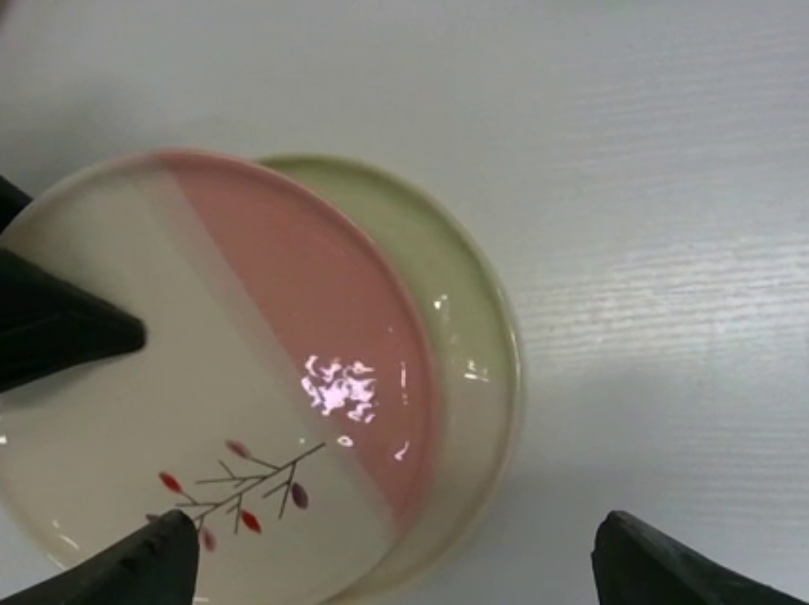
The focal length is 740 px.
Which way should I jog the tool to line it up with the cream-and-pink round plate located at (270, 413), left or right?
Left, judging by the image.
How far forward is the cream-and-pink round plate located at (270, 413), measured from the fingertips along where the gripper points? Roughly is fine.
That'd be 14 centimeters.
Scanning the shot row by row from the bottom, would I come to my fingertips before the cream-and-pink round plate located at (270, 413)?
Yes.
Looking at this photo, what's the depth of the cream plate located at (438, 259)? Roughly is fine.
The depth is 32 centimeters.
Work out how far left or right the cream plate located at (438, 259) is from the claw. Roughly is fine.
Just about 2 centimeters to the right.
